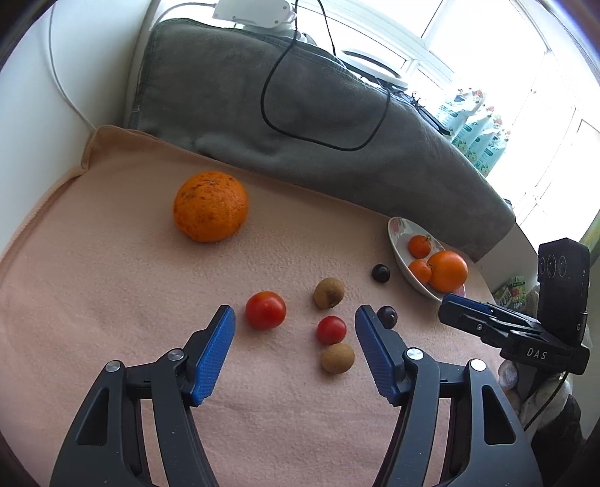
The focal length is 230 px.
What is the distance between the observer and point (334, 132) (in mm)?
273

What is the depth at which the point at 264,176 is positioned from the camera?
31.0cm

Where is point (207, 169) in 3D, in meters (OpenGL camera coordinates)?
(-0.117, 0.105, -0.277)

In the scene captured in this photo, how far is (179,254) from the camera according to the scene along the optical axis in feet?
0.606

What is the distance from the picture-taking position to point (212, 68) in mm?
208

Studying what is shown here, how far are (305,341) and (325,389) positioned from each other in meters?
0.044

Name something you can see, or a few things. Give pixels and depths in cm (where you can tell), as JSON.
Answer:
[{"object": "grey cushion", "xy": [300, 112], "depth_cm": 25.0}, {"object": "large mandarin", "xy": [210, 206], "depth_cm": 17.9}, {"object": "black cable", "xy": [263, 111]}, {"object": "plate", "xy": [399, 229], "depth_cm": 35.6}, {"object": "larger tomato", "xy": [266, 310], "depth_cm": 16.0}, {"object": "brown longan", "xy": [338, 358], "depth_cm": 16.0}]

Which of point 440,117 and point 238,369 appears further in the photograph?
point 440,117

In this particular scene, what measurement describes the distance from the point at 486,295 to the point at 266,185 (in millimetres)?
549

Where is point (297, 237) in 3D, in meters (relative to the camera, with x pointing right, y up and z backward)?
(0.003, 0.013, -0.267)

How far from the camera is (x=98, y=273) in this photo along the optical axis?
134mm

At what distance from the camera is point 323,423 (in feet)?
0.431

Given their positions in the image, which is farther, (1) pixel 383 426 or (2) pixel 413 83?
(2) pixel 413 83

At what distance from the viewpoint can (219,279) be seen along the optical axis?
0.187 m

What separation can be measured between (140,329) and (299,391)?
4.80 inches

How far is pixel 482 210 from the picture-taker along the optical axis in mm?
374

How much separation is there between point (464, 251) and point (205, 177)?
584 millimetres

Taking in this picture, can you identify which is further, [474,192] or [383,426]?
[474,192]
